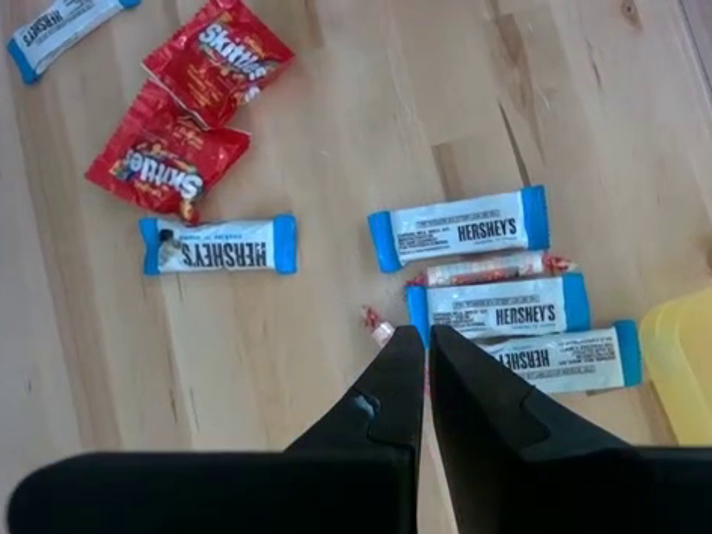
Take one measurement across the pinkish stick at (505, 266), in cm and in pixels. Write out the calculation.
Physical size ≈ 8.2 cm
Endpoints: (414, 277), (567, 260)
Size in pixels = sqrt((567 - 414)^2 + (277 - 260)^2) = 154 px
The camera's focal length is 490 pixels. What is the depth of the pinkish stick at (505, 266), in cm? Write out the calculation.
Depth = focal length * physical size / size in pixels = 490 * 8.2 / 154 = 26.1 cm
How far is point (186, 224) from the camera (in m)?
0.287
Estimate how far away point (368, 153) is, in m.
0.286
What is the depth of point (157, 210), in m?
0.292
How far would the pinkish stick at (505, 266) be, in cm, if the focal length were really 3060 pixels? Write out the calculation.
Depth = focal length * physical size / size in pixels = 3060 * 8.2 / 154 = 162.9 cm
